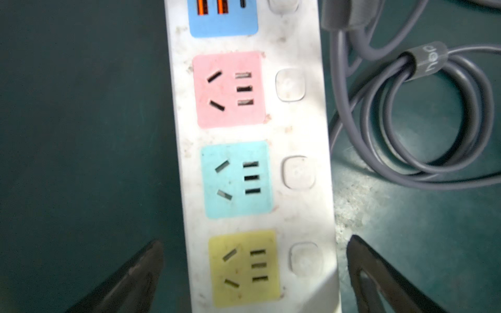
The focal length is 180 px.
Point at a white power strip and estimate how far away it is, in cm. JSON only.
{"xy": [298, 130], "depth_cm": 8.8}
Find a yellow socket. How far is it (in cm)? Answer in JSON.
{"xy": [244, 267], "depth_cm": 8.6}
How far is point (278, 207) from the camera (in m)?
0.087
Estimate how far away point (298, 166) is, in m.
0.087
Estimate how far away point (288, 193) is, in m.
0.087
